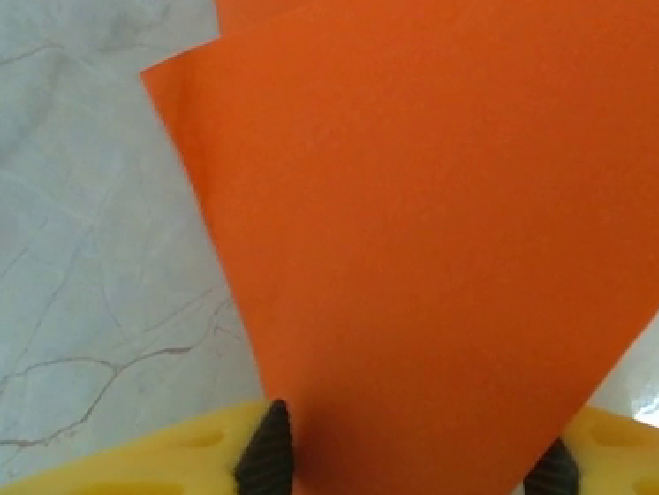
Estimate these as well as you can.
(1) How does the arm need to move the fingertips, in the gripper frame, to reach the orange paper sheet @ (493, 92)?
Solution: right by 1.1 cm, up by 4.4 cm, forward by 1.4 cm
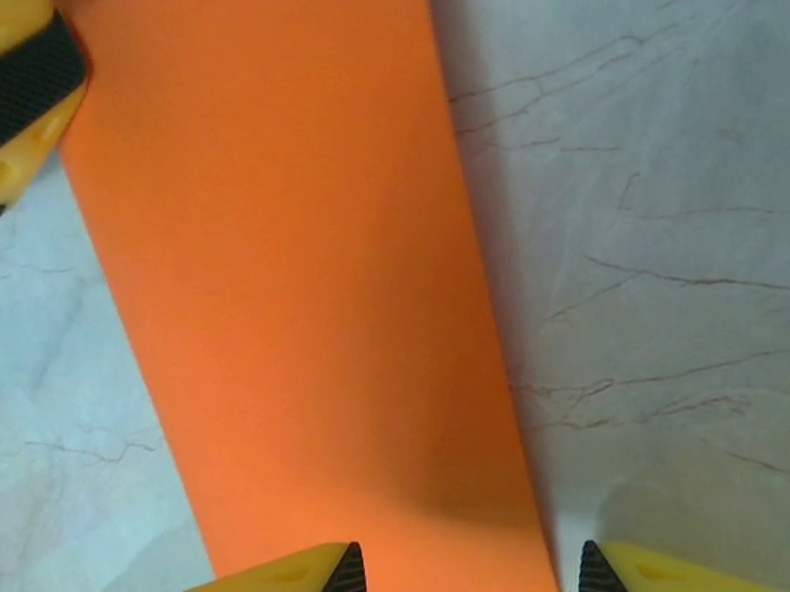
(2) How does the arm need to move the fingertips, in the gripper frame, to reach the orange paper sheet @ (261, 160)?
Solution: left by 3.7 cm, up by 5.8 cm, forward by 3.7 cm
